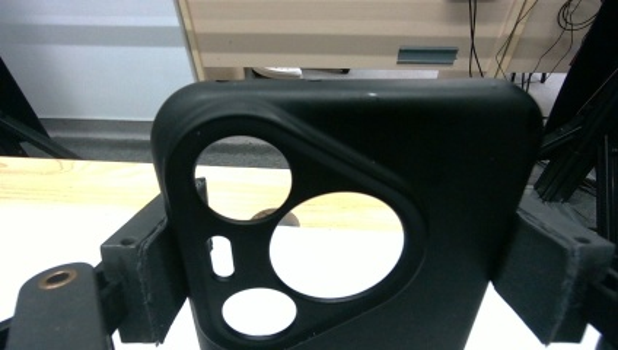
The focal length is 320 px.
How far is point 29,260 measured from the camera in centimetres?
25.0

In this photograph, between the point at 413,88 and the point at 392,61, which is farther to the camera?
the point at 392,61

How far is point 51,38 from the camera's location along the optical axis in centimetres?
123.6

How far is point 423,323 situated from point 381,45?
124.4cm

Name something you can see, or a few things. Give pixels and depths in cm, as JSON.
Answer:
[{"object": "black phone case", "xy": [350, 219], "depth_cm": 28.3}]

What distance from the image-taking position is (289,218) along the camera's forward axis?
282 millimetres

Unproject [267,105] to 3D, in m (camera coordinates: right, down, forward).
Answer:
(-0.008, -0.013, 0.060)

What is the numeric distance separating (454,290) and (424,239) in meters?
0.02

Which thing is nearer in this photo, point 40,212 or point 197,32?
point 40,212

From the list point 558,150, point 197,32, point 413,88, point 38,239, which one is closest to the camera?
point 413,88

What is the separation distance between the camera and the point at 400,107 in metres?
0.06

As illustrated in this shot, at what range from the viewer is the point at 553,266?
2.54 inches

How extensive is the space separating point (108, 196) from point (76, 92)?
1.40 m

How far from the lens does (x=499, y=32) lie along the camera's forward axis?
111.2 cm

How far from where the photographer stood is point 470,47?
1153mm

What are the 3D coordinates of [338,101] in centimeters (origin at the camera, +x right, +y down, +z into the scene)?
(0.6, -1.4, 6.1)

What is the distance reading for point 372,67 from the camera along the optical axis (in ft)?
4.10

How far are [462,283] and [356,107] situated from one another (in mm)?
55
